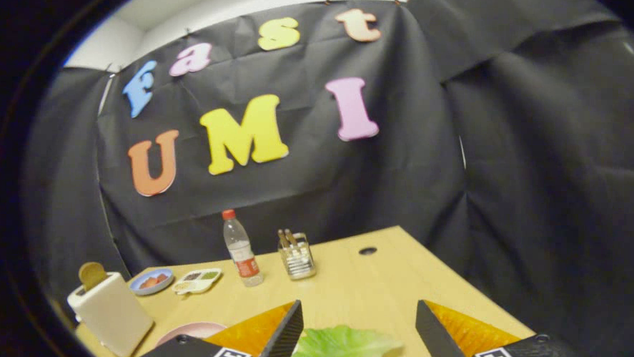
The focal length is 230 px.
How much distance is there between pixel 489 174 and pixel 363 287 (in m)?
0.656

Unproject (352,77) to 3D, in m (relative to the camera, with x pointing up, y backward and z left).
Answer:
(0.505, -0.904, -0.126)

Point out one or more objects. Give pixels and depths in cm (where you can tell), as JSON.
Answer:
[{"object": "table", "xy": [361, 282], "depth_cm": 45.3}, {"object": "white sectioned dish", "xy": [197, 280], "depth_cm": 59.9}, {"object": "pink plate", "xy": [189, 331]}, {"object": "small blue dish", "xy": [151, 282]}, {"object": "green lettuce leaf", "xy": [341, 353], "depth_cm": 21.6}, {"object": "red cap", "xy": [229, 215], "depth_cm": 55.3}]

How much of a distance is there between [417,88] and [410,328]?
0.988m

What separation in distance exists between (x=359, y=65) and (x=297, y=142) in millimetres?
481

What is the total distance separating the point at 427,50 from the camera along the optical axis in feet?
2.731

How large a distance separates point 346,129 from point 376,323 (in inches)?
31.27

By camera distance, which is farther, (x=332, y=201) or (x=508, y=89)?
(x=332, y=201)

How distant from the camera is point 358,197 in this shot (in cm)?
92.8

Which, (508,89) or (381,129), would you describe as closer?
(508,89)

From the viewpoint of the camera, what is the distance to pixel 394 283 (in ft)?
1.346

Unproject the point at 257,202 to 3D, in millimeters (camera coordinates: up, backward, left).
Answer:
(-108, -921, 247)

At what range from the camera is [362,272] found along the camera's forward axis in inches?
19.73

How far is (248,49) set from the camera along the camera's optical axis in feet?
2.984

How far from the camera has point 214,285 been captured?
0.575m

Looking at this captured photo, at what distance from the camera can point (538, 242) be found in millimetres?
430

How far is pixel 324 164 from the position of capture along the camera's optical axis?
92.1cm

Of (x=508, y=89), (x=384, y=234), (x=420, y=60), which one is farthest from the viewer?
(x=420, y=60)
